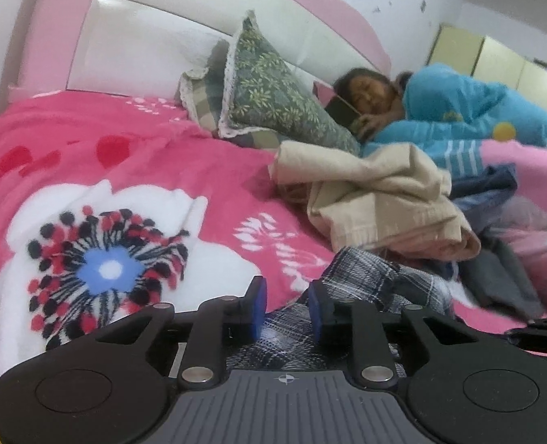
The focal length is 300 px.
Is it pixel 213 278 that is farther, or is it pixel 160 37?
pixel 160 37

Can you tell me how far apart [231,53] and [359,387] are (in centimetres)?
64.0

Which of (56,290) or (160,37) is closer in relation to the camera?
(56,290)

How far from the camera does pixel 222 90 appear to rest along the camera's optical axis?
1.851ft

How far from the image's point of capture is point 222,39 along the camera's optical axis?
0.61 m

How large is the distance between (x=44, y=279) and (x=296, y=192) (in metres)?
0.30

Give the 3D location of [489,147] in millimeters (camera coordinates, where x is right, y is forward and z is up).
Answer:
(415, 465, 142)

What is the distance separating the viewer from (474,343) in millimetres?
62

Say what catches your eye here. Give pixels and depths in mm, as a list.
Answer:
- bed [124, 168]: 265 mm

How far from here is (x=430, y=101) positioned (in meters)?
0.62

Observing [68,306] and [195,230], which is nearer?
[68,306]

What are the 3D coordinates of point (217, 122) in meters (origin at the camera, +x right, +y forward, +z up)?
(-0.102, 0.520, 0.179)

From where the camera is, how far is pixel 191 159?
37.1 centimetres

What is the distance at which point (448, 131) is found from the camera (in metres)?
0.56

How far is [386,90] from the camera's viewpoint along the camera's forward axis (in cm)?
90.7

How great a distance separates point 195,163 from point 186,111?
0.25 metres

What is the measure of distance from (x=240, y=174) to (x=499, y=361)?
0.37m

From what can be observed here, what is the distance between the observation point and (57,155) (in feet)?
0.71
